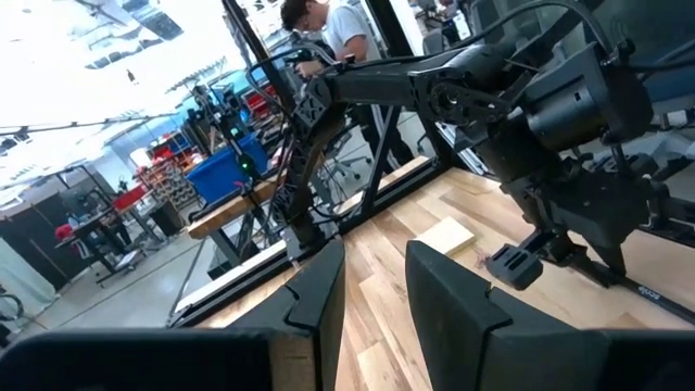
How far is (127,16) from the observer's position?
3.975 m

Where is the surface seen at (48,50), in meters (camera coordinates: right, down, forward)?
(-3.317, -1.626, 3.828)

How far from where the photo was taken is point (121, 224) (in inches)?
193.08

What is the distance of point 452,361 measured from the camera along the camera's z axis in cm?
7.3

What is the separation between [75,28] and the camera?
150.62 inches

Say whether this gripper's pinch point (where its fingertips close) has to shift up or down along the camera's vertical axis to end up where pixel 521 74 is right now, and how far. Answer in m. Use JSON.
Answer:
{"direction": "up", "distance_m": 0.127}

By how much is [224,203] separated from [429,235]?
145.2cm

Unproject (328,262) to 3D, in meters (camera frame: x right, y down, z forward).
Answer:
(-0.005, 0.016, 0.087)

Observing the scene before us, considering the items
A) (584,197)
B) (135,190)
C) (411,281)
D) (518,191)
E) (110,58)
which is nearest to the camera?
(411,281)

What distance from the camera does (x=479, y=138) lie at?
33.1 cm

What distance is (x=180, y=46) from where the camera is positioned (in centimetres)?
436.0

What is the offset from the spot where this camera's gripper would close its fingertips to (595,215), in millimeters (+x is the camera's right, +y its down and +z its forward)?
(193, -5, 178)

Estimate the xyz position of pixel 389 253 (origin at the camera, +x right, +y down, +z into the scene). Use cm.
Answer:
(7.1, 9.9, 63.0)

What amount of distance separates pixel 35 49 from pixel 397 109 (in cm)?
482.5

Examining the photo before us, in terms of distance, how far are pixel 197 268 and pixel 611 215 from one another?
3962 mm

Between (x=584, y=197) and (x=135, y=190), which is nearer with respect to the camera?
(x=584, y=197)

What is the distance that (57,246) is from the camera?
461.6 centimetres

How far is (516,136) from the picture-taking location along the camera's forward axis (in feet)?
1.041

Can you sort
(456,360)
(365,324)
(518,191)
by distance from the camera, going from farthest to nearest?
(365,324)
(518,191)
(456,360)

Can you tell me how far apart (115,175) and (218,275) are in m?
3.676

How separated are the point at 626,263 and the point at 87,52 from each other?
5.266 m

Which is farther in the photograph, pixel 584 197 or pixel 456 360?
pixel 584 197

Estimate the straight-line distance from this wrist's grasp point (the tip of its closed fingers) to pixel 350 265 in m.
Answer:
0.562

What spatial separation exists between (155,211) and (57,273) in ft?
4.710

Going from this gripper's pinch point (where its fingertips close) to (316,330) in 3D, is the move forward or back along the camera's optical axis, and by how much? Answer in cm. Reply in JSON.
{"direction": "back", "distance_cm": 5.3}

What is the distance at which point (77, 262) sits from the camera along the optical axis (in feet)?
15.522
